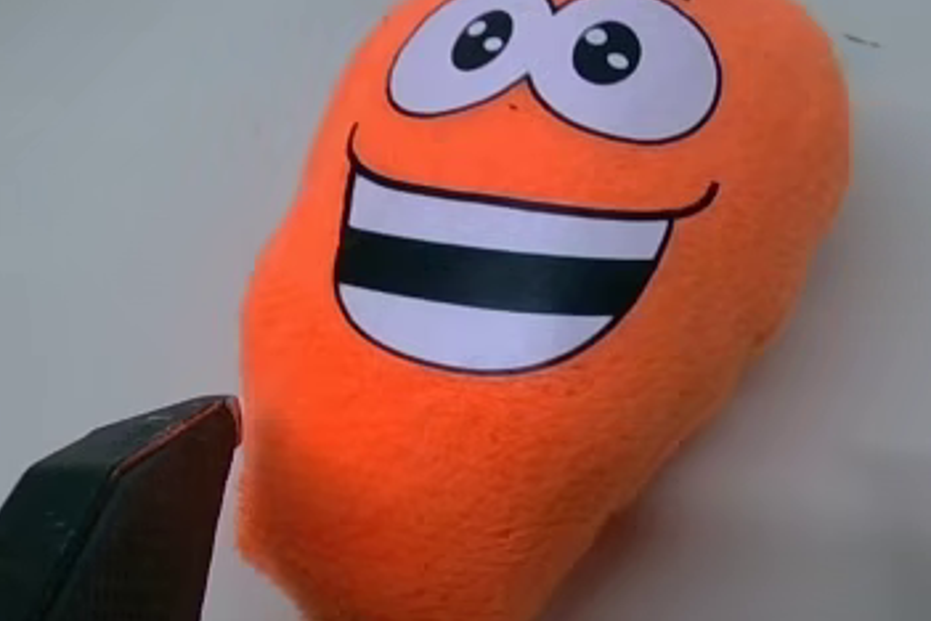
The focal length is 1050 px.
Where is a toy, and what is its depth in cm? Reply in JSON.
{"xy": [571, 192], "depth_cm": 10.7}
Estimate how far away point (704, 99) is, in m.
0.11
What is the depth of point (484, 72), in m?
0.12
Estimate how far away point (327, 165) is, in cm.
11.9
